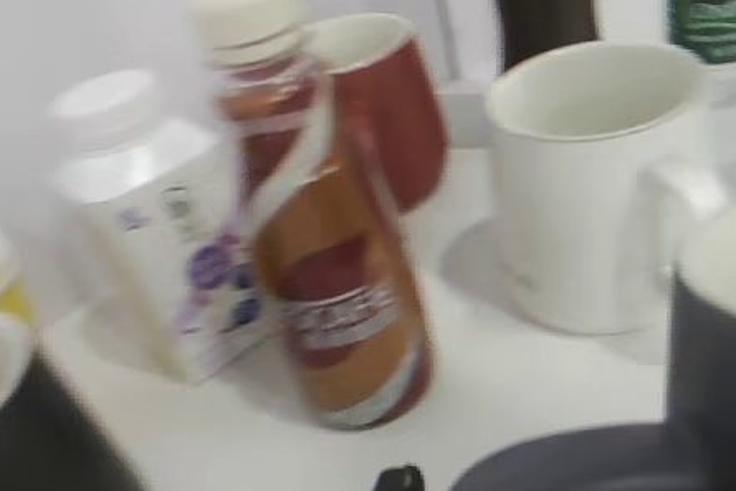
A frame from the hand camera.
> How wide should I open the fingers to get around the white mug seen at (x=602, y=174)?
around 3.2 inches
> Okay, and how long is the white mug seen at (x=602, y=174)?
around 4.8 inches
